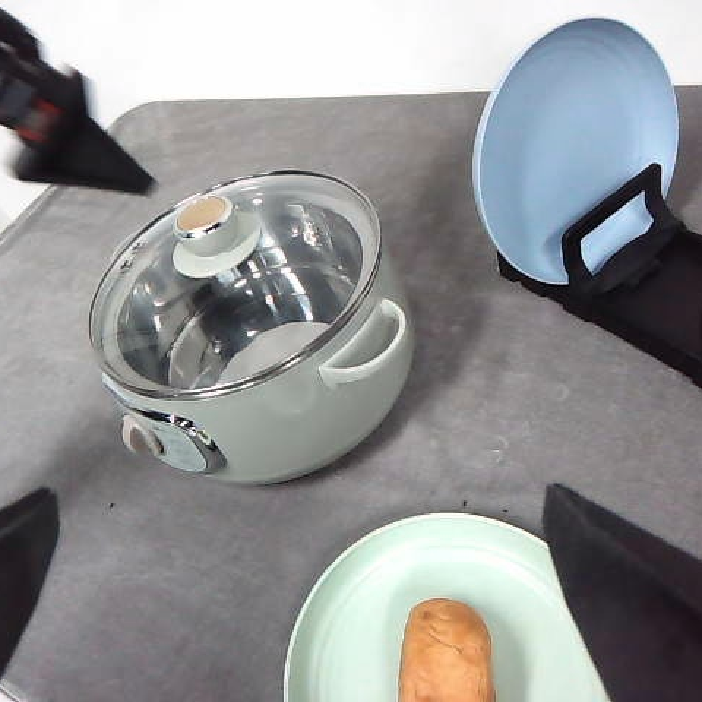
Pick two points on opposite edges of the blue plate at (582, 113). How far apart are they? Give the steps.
Physical size ≈ 19.0 cm
Edges: (484, 222), (660, 61)
Apparent size = sqrt((660 - 484)^2 + (222 - 61)^2) = 239 px
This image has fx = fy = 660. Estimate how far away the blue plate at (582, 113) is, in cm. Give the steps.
Distance = focal length * physical size / apparent size = 660 * 19.0 / 239 = 52.5 cm
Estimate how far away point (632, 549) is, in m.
0.097
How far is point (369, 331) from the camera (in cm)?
45.2
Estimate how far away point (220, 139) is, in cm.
93.9
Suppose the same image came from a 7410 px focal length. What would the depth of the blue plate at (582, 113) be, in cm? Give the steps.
Distance = focal length * physical size / apparent size = 7410 * 19.0 / 239 = 589.1 cm
